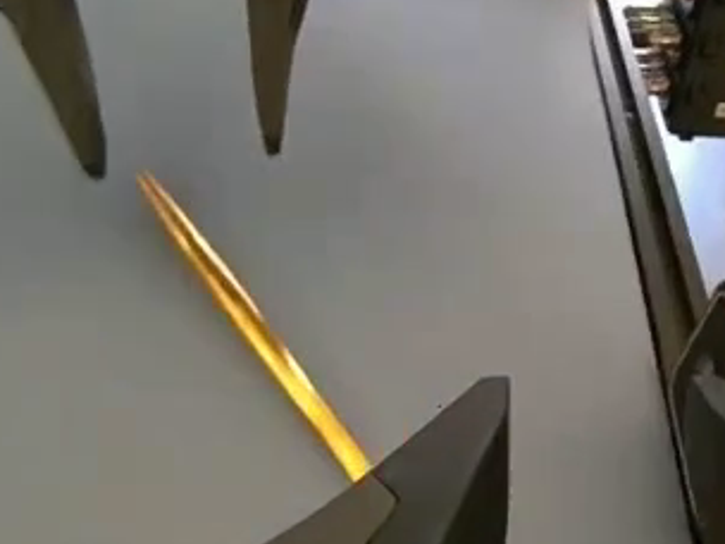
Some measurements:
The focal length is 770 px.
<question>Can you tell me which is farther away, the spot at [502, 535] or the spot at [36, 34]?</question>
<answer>the spot at [36, 34]</answer>
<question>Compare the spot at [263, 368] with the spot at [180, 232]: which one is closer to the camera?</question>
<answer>the spot at [263, 368]</answer>
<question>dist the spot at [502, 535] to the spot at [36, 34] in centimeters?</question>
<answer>18.4 cm</answer>
